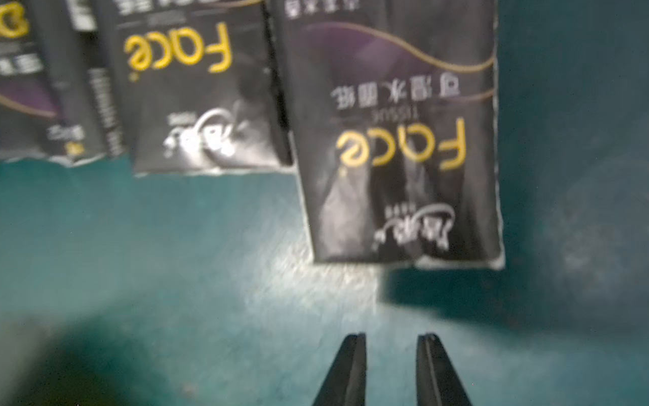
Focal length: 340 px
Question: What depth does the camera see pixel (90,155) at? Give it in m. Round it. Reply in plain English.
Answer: Pixel (90,155) lies at roughly 0.10 m from the camera.

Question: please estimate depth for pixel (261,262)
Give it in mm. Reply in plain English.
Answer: In camera coordinates, pixel (261,262) has a depth of 122 mm.

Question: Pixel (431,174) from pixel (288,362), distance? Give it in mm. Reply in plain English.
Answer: distance from pixel (431,174) to pixel (288,362) is roughly 94 mm

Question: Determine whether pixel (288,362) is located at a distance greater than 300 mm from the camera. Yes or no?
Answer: no

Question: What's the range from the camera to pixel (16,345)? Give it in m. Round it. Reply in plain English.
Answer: The depth of pixel (16,345) is 0.19 m.

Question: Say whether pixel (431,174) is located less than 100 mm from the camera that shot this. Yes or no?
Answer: yes

